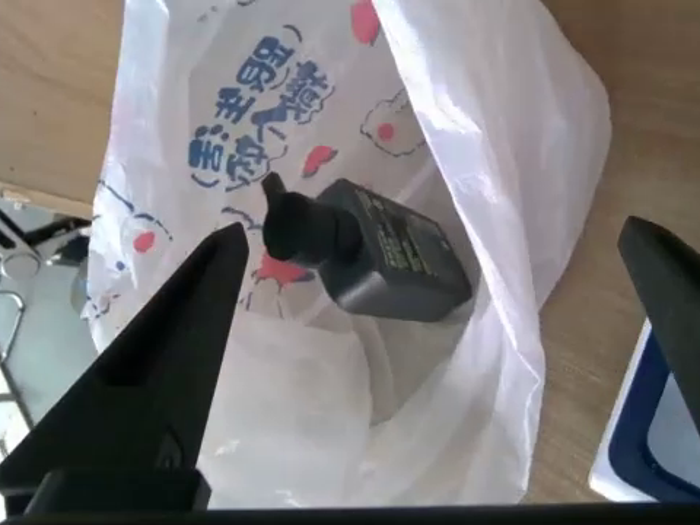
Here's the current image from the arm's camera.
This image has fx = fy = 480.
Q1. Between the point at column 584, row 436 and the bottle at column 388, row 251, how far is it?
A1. 5.4 in

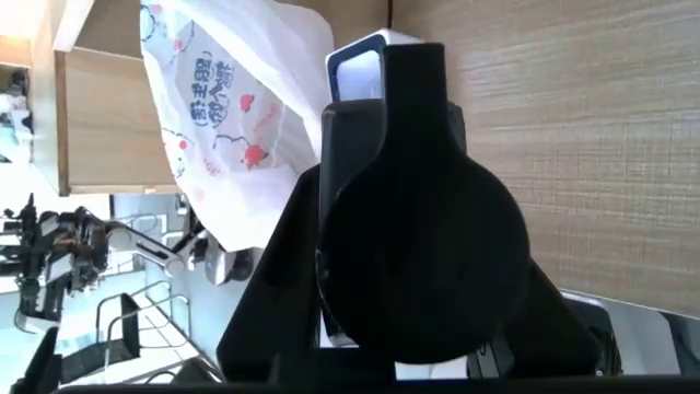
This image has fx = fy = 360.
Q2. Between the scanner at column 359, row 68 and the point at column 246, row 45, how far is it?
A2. 5.5 in

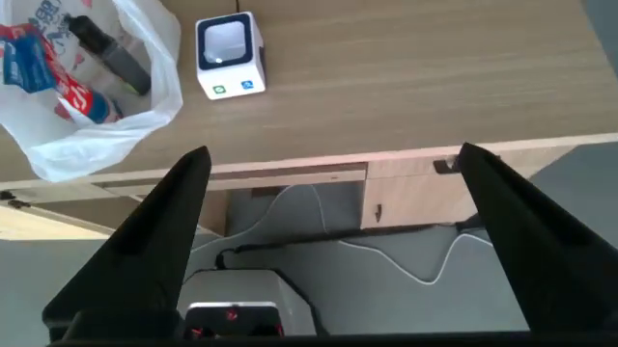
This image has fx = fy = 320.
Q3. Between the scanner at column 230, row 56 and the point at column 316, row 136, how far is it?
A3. 7.0 in

